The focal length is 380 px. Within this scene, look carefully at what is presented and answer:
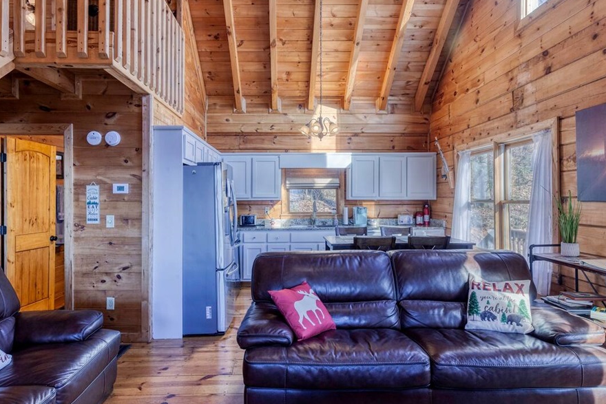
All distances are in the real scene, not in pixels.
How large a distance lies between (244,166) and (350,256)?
356 centimetres

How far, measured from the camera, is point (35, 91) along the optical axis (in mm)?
3692

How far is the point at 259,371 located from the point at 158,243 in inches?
79.8

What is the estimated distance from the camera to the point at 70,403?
2.10 metres

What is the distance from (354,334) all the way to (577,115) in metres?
2.62

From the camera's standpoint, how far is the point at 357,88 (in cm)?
650

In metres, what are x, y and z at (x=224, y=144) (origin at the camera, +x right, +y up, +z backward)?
(-1.38, 0.99, -6.58)

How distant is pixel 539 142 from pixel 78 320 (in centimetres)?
423

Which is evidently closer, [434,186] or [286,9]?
[286,9]

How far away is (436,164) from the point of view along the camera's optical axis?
6.39 m

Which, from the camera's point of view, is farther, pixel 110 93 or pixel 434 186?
pixel 434 186

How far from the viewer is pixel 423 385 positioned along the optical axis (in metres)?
2.37

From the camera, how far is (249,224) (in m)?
6.29

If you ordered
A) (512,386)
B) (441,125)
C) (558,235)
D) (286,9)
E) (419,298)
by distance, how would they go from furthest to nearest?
(441,125) → (286,9) → (558,235) → (419,298) → (512,386)

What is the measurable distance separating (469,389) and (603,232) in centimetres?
180

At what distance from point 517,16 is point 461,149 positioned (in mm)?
1822

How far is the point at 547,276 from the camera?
373 centimetres

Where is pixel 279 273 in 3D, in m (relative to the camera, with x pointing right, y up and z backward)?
(-0.19, -0.55, -2.99)

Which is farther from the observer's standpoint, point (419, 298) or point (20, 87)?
point (20, 87)

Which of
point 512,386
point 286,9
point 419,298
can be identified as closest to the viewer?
point 512,386

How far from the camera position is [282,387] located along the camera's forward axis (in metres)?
2.34

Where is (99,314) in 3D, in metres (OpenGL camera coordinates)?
(-1.46, -0.81, -2.72)

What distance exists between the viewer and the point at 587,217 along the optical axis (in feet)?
10.9
